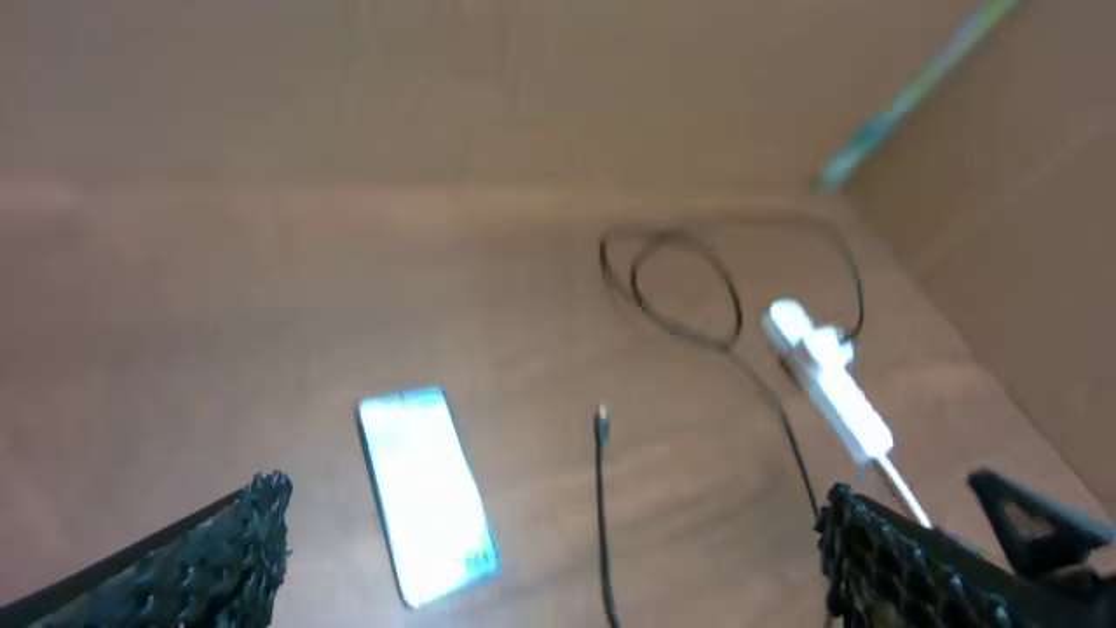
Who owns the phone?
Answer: Can't tell from the photo.
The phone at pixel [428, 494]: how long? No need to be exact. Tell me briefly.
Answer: close to 17 centimetres
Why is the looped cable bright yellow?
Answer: The looped cable isn't yellow; it's dark.
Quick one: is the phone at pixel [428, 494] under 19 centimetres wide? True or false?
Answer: True.
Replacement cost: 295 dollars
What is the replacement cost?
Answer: 295 dollars
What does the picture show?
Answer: A gripper's two dark textured fingers are over a brown surface with a lit-up phone, a dark cable and a white power strip or adapter with a white cord.
